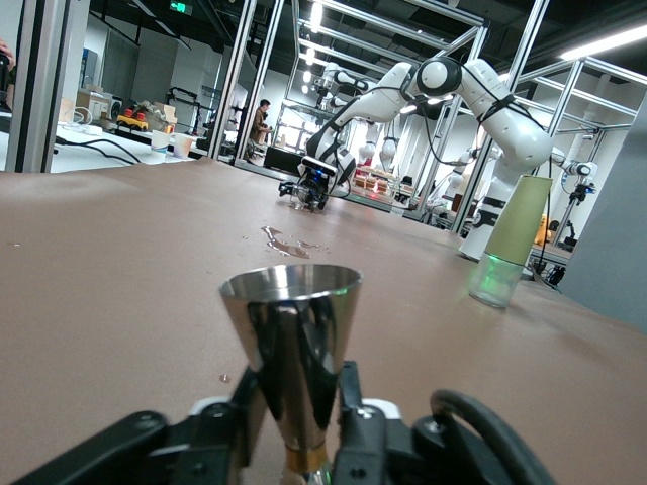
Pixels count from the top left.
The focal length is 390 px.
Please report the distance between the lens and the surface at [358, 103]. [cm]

125.9 centimetres.

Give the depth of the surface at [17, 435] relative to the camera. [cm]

17.7 centimetres.

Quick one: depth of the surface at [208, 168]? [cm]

138.8 centimetres.

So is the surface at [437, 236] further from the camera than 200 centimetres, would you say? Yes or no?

No.

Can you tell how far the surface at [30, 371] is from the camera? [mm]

217 millimetres.

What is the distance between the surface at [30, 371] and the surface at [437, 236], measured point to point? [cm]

139.2 centimetres.

